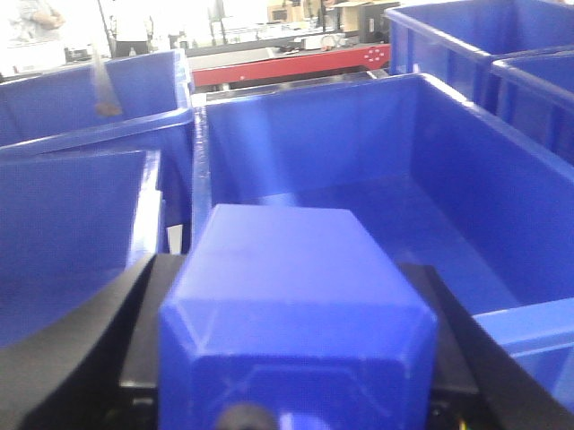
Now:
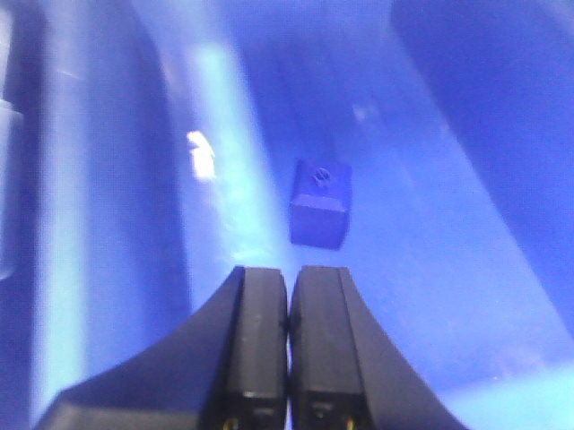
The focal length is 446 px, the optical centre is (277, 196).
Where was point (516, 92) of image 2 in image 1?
[501, 201]
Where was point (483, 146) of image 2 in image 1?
[489, 246]
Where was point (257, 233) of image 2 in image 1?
hidden
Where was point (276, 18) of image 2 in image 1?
[324, 169]
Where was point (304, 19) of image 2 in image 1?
[345, 170]
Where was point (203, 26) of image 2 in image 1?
[271, 174]
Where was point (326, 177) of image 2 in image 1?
hidden
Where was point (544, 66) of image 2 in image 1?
[514, 178]
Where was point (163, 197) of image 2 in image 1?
hidden
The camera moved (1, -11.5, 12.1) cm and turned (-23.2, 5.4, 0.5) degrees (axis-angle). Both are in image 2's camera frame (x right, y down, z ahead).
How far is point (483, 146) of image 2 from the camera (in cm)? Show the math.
Same point in image 1: (489, 246)
Lens distortion: small
With the camera's turn undone = (489, 246) rotated by (23.2, -5.4, -0.5) degrees = (446, 61)
Shift in y = 61 − 146 = -85 px
Pixels from centre = 61 − 196 = -135 px
Depth = (focal length × move down − pixels from centre × move ahead) ÷ shift = (446 × (-11.5) − (-135) × 12.1) ÷ (-85) = (-5129 − (-1633.5)) ÷ (-85) = -3495.5 ÷ (-85) = 41.1 cm
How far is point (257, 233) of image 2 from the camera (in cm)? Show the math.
Same point in image 1: hidden, so can't triangulate
Estimated depth ≈ 40.6 cm
